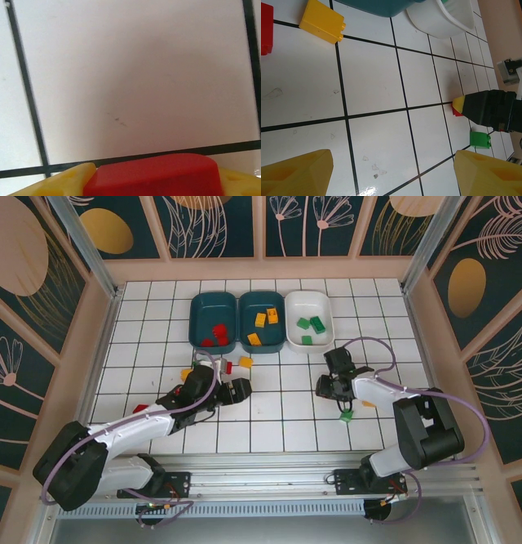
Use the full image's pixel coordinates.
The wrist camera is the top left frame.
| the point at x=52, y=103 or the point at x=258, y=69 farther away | point at x=52, y=103 |
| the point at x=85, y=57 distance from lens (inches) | 3.9 |
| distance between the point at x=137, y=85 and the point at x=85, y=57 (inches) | 1.0 |
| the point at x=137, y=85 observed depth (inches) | 3.7 |
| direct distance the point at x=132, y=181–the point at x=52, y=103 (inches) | 2.2 |
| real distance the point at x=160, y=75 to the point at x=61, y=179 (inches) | 2.1 |
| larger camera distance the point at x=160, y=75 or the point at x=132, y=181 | point at x=160, y=75 |
